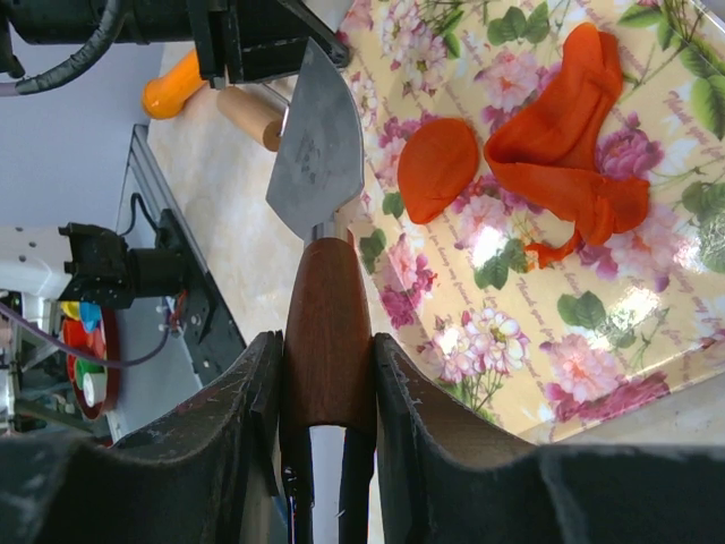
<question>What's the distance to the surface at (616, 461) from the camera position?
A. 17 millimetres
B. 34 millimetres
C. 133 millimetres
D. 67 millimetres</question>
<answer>B</answer>
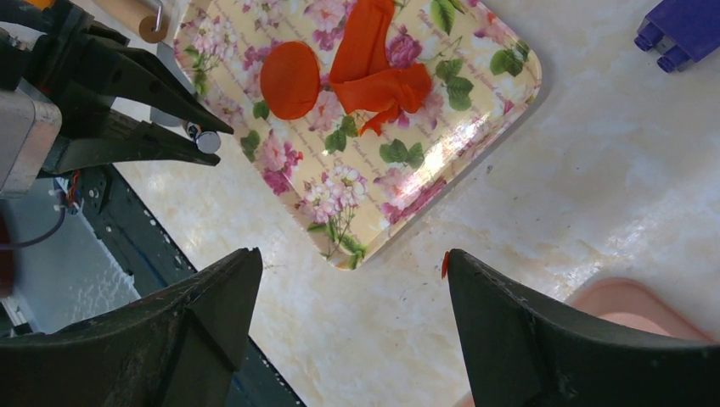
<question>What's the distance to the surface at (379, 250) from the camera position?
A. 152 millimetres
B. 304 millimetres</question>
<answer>B</answer>
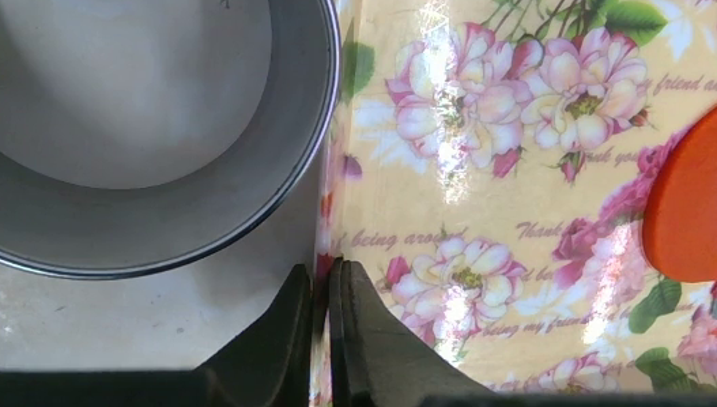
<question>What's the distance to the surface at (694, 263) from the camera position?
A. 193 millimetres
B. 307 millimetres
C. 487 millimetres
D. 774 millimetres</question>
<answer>A</answer>
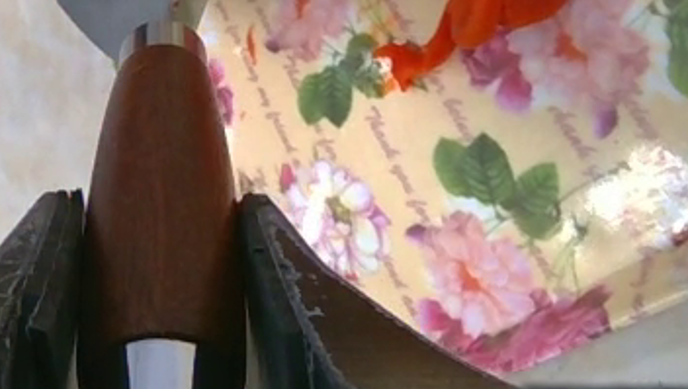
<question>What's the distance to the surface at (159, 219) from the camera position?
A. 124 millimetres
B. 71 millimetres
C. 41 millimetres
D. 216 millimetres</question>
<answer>A</answer>
